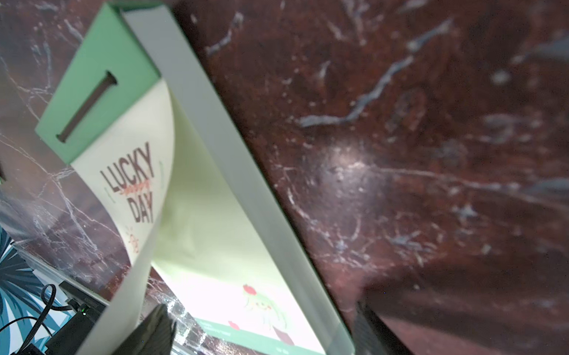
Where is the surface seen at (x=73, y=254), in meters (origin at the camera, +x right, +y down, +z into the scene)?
(-0.252, 0.086, 0.273)

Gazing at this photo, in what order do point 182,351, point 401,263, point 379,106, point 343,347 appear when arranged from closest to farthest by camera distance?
point 379,106 → point 401,263 → point 343,347 → point 182,351

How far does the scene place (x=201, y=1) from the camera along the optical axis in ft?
0.210

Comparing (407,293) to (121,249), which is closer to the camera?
(407,293)

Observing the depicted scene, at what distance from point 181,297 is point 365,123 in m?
0.134

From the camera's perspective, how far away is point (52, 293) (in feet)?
1.229

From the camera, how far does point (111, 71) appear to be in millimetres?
64

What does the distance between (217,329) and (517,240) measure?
0.468ft

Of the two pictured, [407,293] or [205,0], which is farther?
[407,293]

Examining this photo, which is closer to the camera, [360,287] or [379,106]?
[379,106]

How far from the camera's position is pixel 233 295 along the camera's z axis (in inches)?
4.33

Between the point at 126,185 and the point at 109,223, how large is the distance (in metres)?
0.107

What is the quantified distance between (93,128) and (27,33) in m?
0.064

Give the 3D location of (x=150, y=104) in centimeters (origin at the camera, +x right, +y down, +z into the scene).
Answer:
(-3.9, -2.0, 6.7)

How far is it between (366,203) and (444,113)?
3.0 cm

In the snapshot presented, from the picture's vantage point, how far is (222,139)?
0.240ft

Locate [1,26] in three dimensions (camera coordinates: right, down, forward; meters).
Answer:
(-0.132, -0.066, 0.102)

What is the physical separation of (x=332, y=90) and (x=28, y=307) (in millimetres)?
796

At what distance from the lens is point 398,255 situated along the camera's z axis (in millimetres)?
83

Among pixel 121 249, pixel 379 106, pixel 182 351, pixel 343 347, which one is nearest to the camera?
pixel 379 106

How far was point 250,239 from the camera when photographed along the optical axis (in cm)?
8.3

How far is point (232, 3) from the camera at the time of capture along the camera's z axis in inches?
2.41

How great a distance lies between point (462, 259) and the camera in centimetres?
7.5
